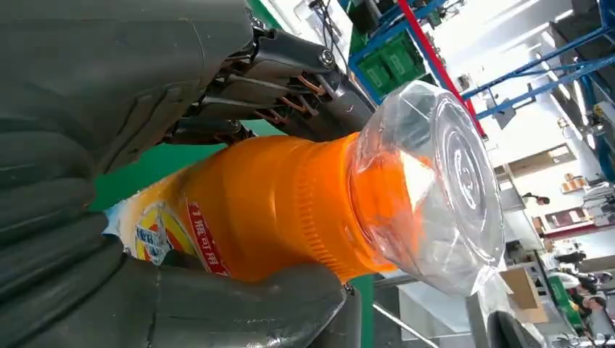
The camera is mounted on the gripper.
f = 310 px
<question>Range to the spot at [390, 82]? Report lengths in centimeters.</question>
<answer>277.8 cm</answer>
